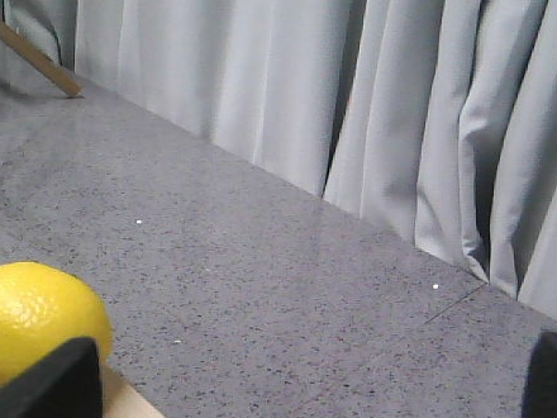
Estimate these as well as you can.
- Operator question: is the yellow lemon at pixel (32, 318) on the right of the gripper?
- No
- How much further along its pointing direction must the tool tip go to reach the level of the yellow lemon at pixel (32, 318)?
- Around 6.2 in
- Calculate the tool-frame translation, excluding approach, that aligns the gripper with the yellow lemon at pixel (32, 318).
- Left 5.3 in, then down 3.1 in
